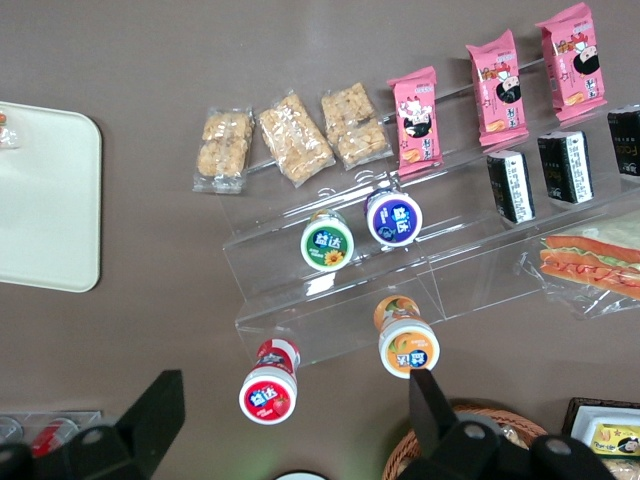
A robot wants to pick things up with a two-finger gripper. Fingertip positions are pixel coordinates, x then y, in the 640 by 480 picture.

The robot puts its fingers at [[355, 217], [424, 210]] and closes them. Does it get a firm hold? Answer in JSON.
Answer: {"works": true}

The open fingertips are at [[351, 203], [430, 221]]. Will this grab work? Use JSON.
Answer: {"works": true}

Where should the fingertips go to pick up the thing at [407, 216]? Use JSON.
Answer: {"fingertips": [[365, 239], [416, 191]]}

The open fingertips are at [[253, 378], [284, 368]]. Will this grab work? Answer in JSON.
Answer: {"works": false, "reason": "too_narrow"}

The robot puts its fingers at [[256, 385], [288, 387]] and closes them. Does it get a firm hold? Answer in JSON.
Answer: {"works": false, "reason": "too_narrow"}

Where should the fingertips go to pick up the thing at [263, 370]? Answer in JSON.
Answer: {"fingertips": [[236, 374], [306, 391]]}

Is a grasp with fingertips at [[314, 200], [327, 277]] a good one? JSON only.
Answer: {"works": true}

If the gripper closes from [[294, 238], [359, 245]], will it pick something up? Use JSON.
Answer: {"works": true}

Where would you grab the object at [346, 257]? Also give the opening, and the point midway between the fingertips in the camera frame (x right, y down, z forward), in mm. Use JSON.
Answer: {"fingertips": [[293, 237], [360, 241]], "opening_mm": 74, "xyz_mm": [3, -1, 426]}

